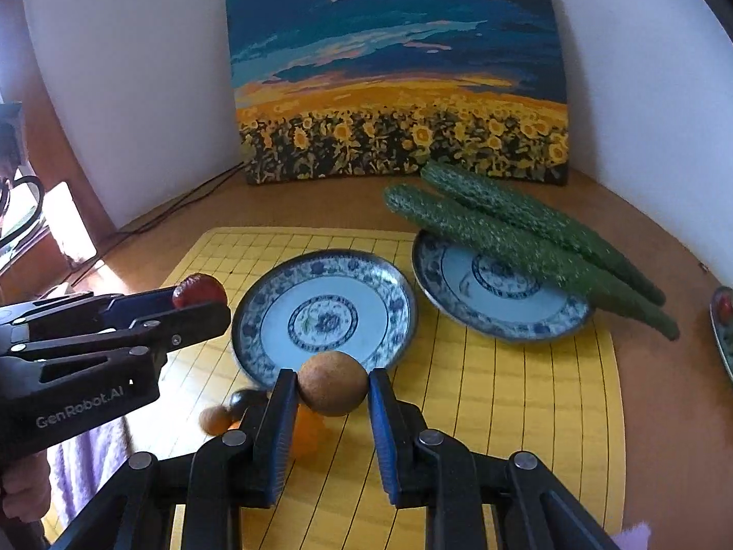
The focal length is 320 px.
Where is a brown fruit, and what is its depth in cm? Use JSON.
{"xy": [332, 379], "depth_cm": 10.6}
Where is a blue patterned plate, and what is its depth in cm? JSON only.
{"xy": [506, 305], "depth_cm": 22.6}
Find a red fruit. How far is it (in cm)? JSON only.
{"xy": [198, 289], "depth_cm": 15.3}
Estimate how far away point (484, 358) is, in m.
0.205
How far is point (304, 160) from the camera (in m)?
0.431
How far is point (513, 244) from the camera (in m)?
0.213
